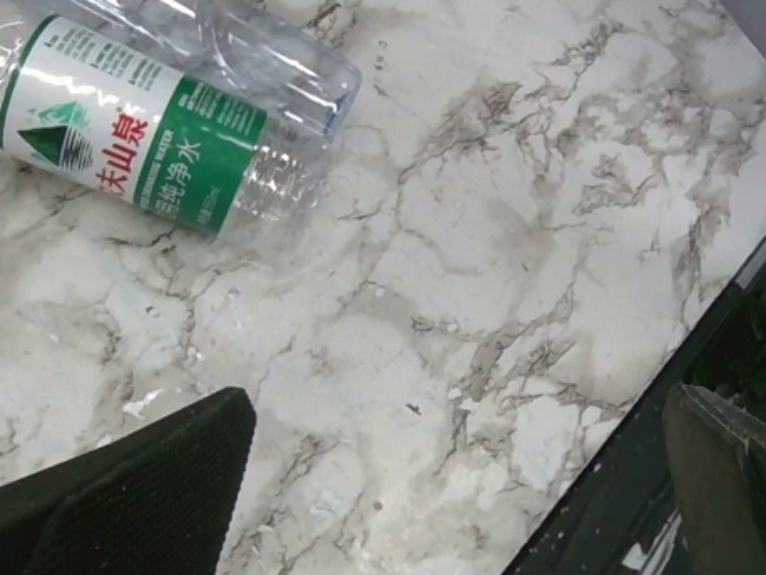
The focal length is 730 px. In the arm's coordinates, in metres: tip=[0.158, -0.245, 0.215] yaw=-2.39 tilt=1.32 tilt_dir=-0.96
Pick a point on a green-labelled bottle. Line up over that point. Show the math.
Green-labelled bottle: at (132, 142)
Going straight down, the gripper lands at: (241, 520)
Gap right in the image ≈ -0.073 m
Gap up in the image ≈ 0.138 m
Image right, in the arm's axes = (cos(yaw), sin(yaw)) = (cos(-2.39), sin(-2.39)) = (-0.731, -0.683)
Image up, in the arm's axes = (-sin(yaw), cos(yaw)) = (0.683, -0.731)
Move = gap right * image right + gap up * image up = -0.073 * (-0.731, -0.683) + 0.138 * (0.683, -0.731) = (0.148, -0.051) m
Goal = tip + move = (0.158, -0.245) + (0.148, -0.051) = (0.306, -0.296) m
Length of the move = sqrt(0.148^2 + (-0.051)^2) = 0.157 m
Lined up before moving (within 0.02 m)? 0.157 >= 0.02, so no
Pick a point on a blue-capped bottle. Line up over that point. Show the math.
Blue-capped bottle: at (169, 7)
Going straight down, the gripper lands at: (241, 520)
Gap right in the image ≈ -0.071 m
Gap up in the image ≈ 0.232 m
Image right, in the arm's axes = (cos(yaw), sin(yaw)) = (cos(-2.39), sin(-2.39)) = (-0.731, -0.683)
Image up, in the arm's axes = (-sin(yaw), cos(yaw)) = (0.683, -0.731)
Move = gap right * image right + gap up * image up = -0.071 * (-0.731, -0.683) + 0.232 * (0.683, -0.731) = (0.210, -0.121) m
Goal = tip + move = (0.158, -0.245) + (0.210, -0.121) = (0.368, -0.366) m
Length of the move = sqrt(0.210^2 + (-0.121)^2) = 0.242 m
Lined up before moving (within 0.02 m)? 0.242 >= 0.02, so no
